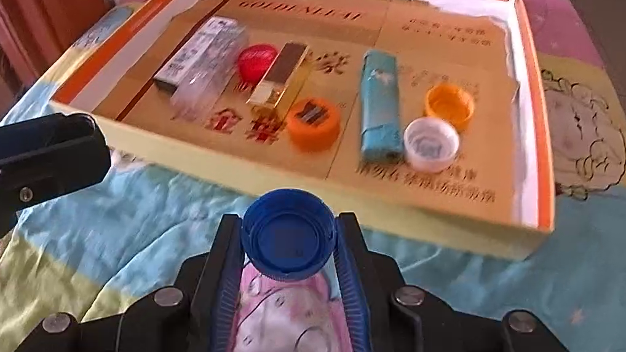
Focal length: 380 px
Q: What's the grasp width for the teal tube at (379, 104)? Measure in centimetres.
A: 2.2 centimetres
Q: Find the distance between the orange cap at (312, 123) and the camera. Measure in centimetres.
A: 20.7 centimetres
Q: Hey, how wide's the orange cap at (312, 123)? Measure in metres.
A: 0.030 metres
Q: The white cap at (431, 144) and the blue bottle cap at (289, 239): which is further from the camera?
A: the white cap
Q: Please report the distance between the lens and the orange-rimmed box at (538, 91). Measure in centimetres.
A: 18.6 centimetres
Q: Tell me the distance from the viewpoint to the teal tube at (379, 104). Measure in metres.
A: 0.211 metres
